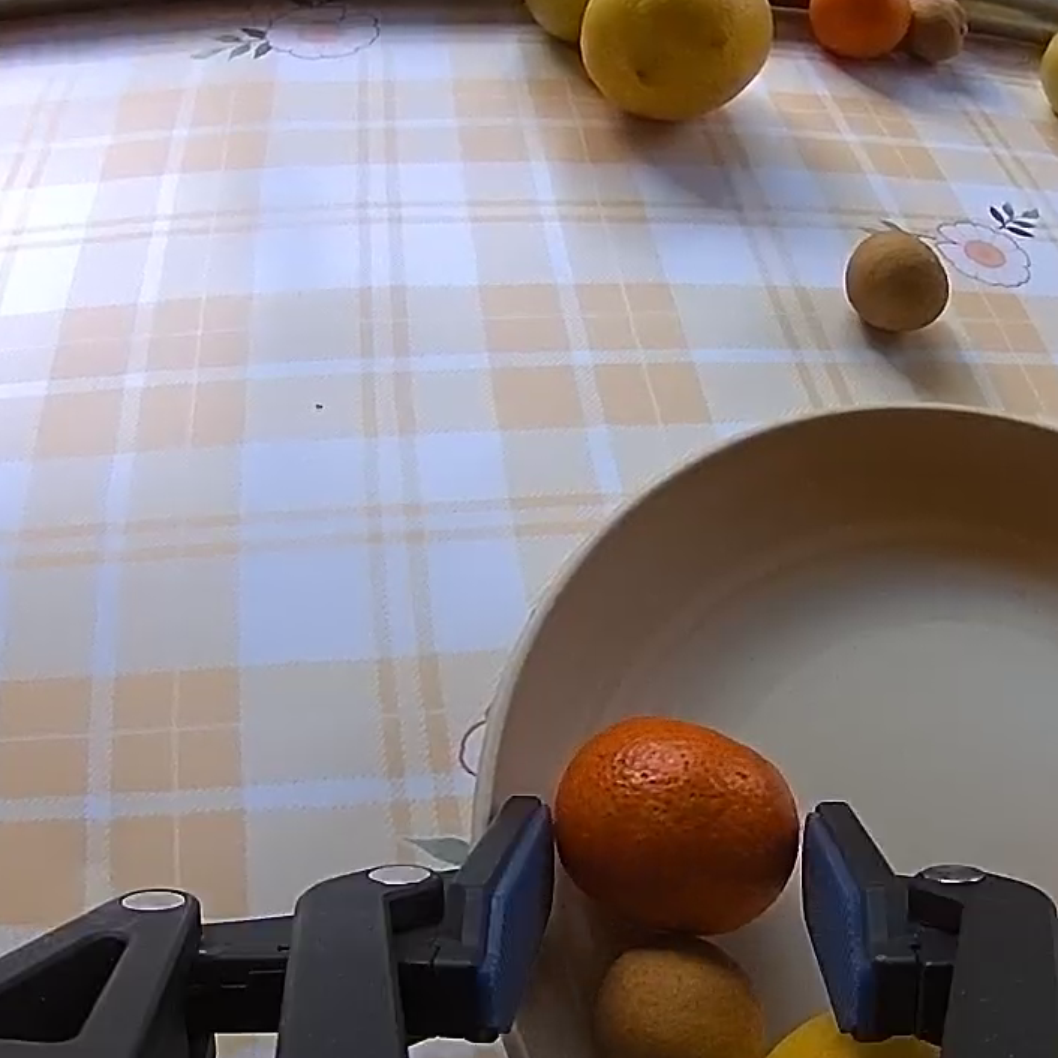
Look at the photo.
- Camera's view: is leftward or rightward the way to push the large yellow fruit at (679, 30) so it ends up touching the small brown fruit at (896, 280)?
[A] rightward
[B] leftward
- A
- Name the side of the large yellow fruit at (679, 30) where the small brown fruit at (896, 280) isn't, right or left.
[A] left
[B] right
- A
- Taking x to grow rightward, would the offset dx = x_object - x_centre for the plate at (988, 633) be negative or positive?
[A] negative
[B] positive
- B
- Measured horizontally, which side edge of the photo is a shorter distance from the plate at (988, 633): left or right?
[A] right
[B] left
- A
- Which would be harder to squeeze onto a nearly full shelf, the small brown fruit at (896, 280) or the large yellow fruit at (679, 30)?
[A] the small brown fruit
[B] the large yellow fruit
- B
